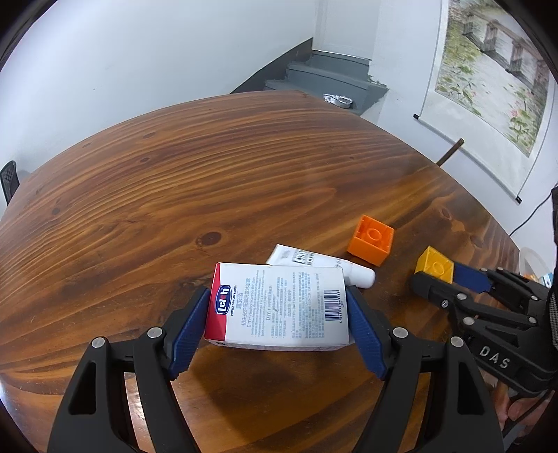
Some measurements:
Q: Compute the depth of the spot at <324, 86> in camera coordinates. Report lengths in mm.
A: 1268 mm
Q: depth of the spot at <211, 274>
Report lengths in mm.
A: 156 mm
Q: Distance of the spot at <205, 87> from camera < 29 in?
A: no
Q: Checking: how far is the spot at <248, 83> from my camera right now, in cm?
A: 148.4 cm
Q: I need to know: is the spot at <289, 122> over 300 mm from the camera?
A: yes
